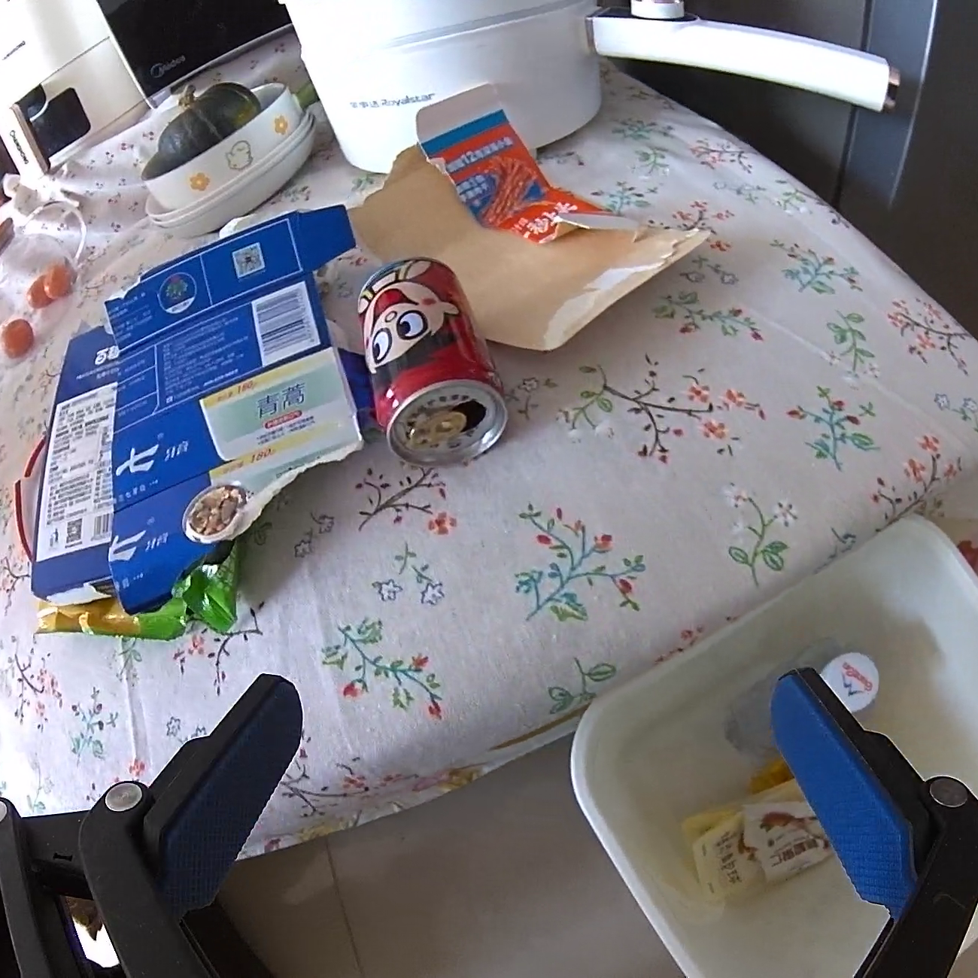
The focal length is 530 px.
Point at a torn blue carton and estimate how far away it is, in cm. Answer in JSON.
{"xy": [186, 422], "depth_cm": 19.6}
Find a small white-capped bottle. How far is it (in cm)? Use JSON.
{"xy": [852, 681], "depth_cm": 23.3}
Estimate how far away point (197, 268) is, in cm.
20.7
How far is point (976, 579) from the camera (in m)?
0.206
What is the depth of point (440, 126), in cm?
25.6
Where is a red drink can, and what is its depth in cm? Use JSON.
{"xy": [435, 362], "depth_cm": 19.0}
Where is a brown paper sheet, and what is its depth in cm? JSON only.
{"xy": [540, 279], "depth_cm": 26.5}
